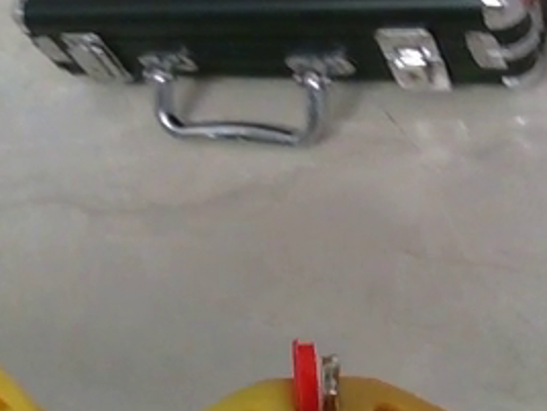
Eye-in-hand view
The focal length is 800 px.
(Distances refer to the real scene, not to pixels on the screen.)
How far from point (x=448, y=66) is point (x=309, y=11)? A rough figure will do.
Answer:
7 centimetres
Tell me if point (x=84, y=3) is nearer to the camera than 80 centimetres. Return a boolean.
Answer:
true
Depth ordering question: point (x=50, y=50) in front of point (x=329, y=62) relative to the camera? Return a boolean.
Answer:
false
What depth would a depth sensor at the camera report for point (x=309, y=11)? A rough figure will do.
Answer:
37 centimetres
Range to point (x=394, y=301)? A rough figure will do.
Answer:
34 centimetres
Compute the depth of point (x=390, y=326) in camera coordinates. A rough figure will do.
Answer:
34 centimetres
